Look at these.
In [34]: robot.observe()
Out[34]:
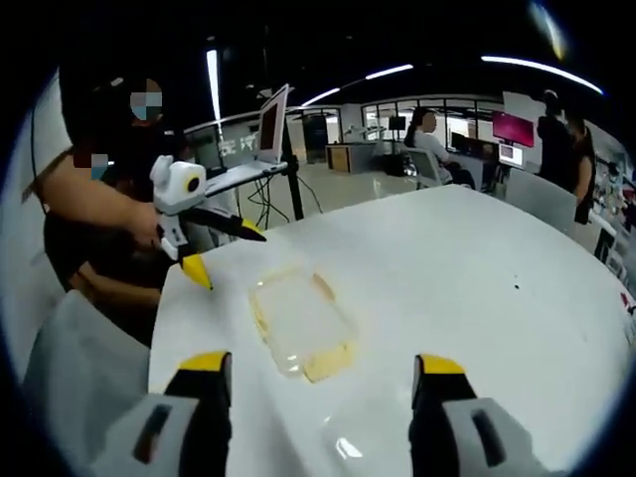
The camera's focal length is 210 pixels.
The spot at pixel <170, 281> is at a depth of 38.6 cm.
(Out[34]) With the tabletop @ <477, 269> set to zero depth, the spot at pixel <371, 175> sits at 376.5 cm.
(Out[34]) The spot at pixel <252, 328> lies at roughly 26.6 cm from the camera.
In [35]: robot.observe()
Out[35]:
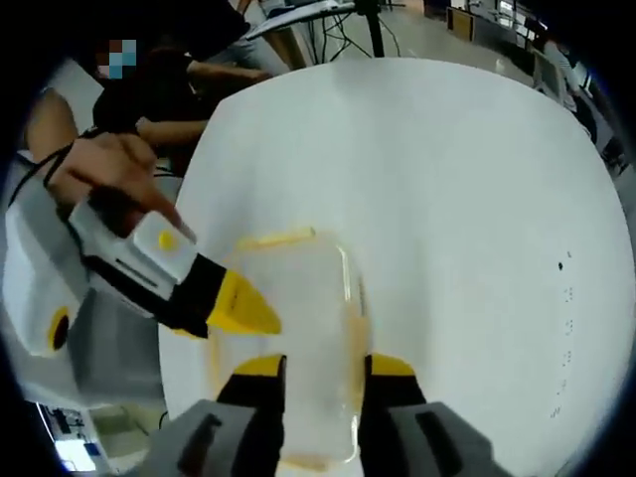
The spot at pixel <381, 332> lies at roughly 17.5 cm from the camera.
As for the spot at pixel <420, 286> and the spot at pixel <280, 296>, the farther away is the spot at pixel <280, 296>.
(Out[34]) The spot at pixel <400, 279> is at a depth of 31.9 cm.
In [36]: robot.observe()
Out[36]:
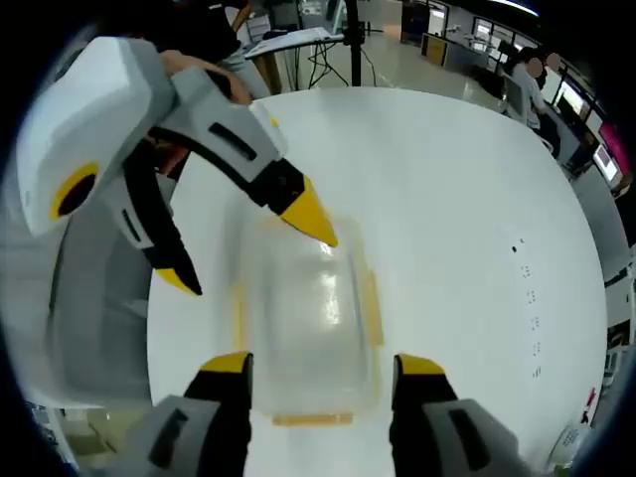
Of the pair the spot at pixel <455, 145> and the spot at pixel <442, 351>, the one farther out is the spot at pixel <455, 145>.
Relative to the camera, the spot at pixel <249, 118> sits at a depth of 7.1 cm.
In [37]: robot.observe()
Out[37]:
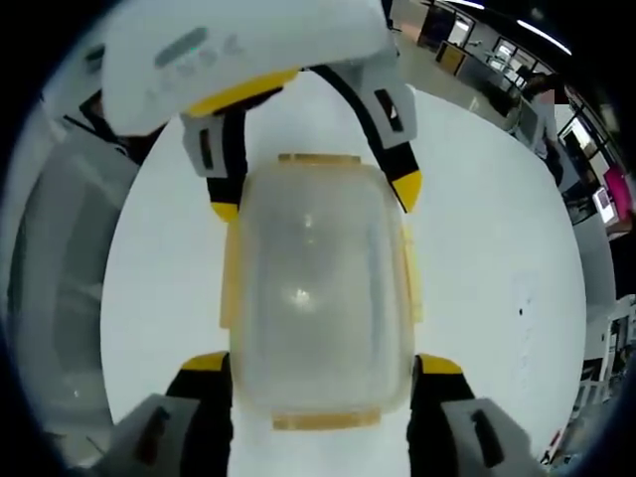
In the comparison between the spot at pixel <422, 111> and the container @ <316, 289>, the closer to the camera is the container @ <316, 289>.
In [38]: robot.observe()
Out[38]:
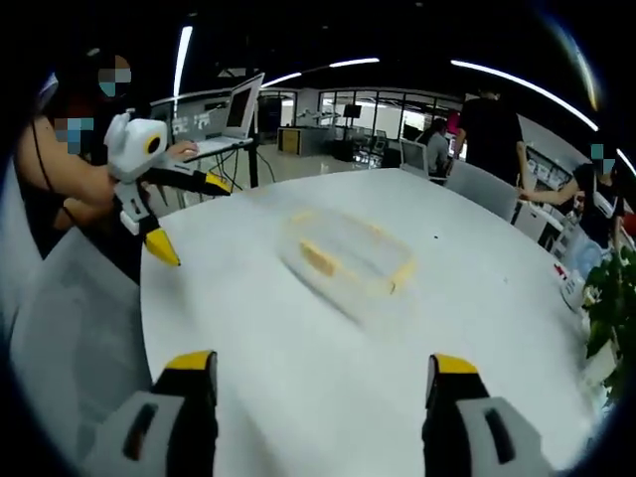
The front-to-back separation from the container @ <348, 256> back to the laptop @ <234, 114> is 27.4 cm.
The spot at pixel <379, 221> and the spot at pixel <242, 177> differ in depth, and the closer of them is the spot at pixel <379, 221>.
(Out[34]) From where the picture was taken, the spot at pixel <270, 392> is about 18.6 cm away.
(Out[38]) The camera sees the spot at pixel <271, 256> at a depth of 34.8 cm.
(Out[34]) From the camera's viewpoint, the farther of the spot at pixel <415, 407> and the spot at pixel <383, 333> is the spot at pixel <383, 333>.
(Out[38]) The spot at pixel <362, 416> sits 15.7 cm from the camera.
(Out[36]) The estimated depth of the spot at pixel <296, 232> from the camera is 26.2 cm.
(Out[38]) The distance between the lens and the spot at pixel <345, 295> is 28.9 cm.
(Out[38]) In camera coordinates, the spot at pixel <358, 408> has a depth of 16.5 cm.
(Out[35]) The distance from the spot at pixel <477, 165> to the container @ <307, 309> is 26.4 cm.
